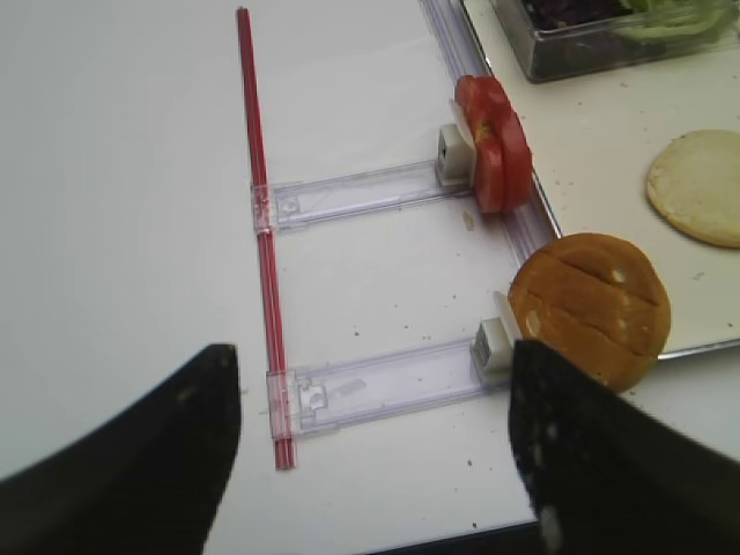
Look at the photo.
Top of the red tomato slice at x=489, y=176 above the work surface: 6 centimetres
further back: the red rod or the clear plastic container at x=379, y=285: The clear plastic container
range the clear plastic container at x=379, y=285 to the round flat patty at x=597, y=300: 13 centimetres
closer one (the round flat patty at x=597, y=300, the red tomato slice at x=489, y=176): The round flat patty
